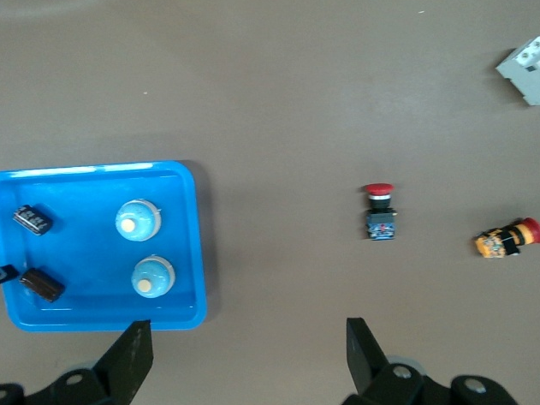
Quick one: depth of the spot at (476, 325)?
A. 176 millimeters B. 508 millimeters C. 299 millimeters
Answer:
B.
how far away is the spot at (282, 278) from the camera in this shot
A. 141 millimeters B. 521 millimeters C. 271 millimeters D. 73 millimeters
Answer:
B.
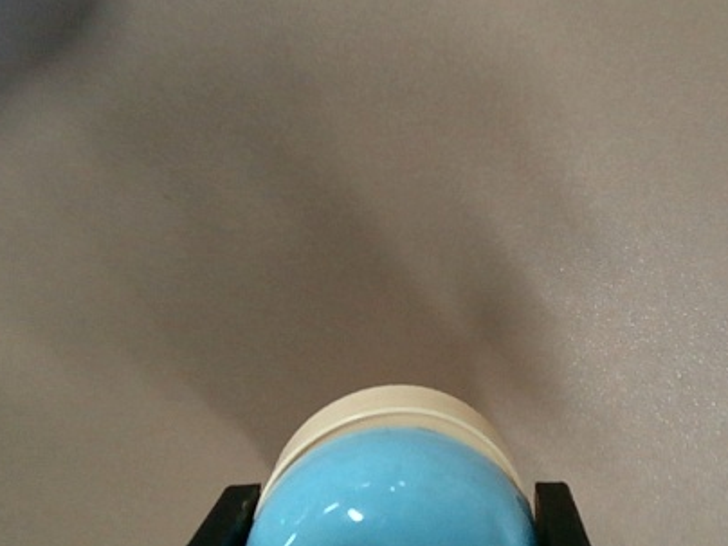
Quick one: depth of the spot at (354, 190)?
A. 287 millimeters B. 87 millimeters C. 129 millimeters D. 193 millimeters
Answer:
D.
how far away is the spot at (9, 494) from the camera in this shot
A. 221 millimeters B. 127 millimeters
Answer:
A.
